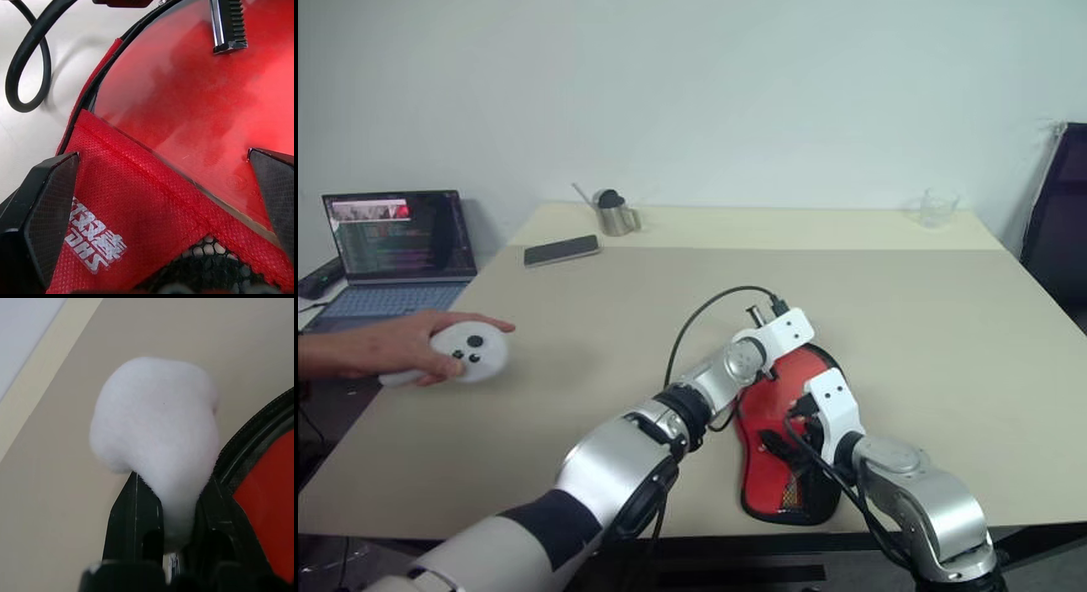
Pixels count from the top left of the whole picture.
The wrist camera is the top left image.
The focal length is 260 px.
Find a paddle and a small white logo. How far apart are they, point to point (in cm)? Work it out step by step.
Paddle: at (211, 104), depth ≈ 11.9 cm
Small white logo: at (97, 238), depth ≈ 9.9 cm
Offset in the image plane ≈ 7.3 cm
Depth offset = 11.9 − 9.9 = 2.0 cm
Straight-line distance = √(offset in the image plane² + depth offset²) = √(7.3² + 2.0²) = 7.6 cm
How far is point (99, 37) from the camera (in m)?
0.173
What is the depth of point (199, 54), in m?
0.133
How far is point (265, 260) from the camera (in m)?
0.084
